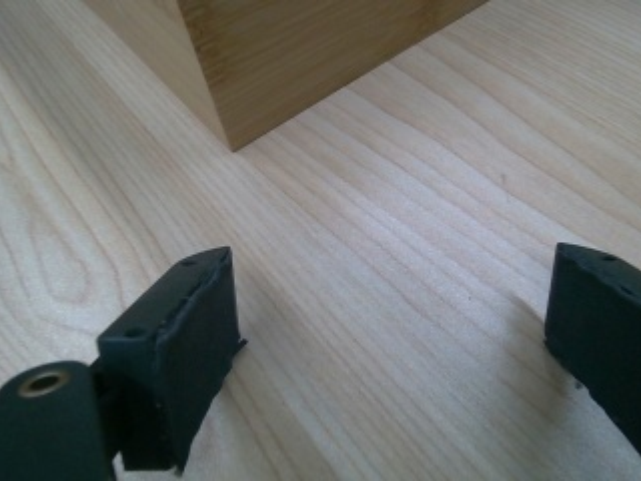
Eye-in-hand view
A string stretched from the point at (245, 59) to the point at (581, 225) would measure 9.9 cm.
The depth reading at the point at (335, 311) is 10.5 cm.
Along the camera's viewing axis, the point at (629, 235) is 10.9 cm out.
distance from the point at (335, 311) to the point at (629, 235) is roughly 8.1 cm
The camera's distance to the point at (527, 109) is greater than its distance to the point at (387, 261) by 2.3 cm.
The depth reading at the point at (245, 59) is 11.2 cm.
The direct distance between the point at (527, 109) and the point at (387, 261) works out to 7.2 cm.
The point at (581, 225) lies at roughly 11.1 cm from the camera.
